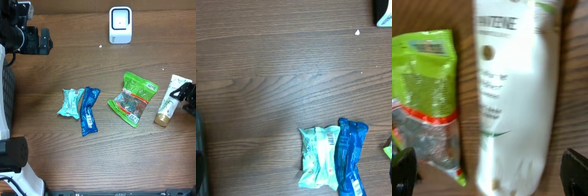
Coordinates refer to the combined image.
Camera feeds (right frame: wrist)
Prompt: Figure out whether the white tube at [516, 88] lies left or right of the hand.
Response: Right, no doubt.

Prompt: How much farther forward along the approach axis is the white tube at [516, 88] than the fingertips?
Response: 0.030 metres forward.

